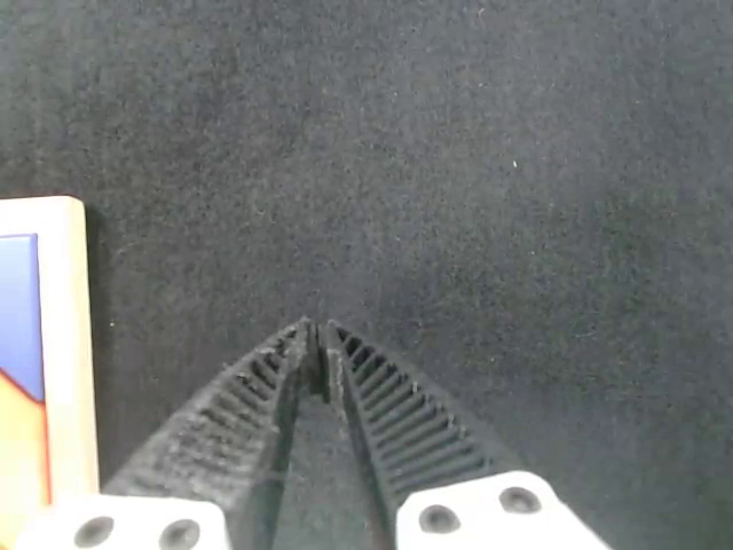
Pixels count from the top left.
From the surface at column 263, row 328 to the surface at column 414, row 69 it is 9.2 cm.
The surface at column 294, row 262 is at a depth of 15.8 cm.
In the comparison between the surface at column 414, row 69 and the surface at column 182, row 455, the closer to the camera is the surface at column 182, row 455.
